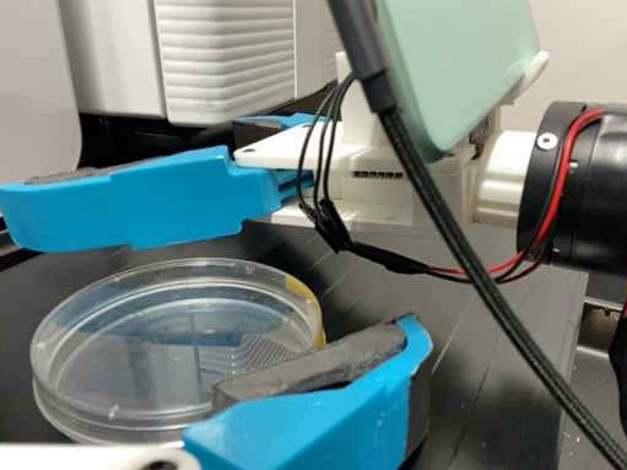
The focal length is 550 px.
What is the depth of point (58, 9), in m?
0.304
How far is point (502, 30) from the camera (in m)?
0.176
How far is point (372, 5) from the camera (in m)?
0.102
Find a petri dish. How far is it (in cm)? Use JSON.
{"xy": [129, 356], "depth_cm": 17.9}
